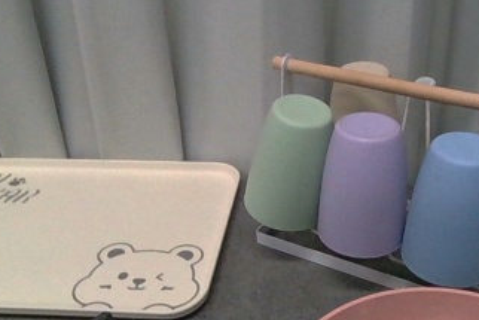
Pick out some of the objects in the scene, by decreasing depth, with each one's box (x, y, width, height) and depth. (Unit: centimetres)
- pastel plastic cup: [329, 61, 70, 61]; 57.1 cm
- pastel plastic cup: [244, 94, 89, 137]; 52.0 cm
- pastel plastic cup: [318, 112, 90, 147]; 47.9 cm

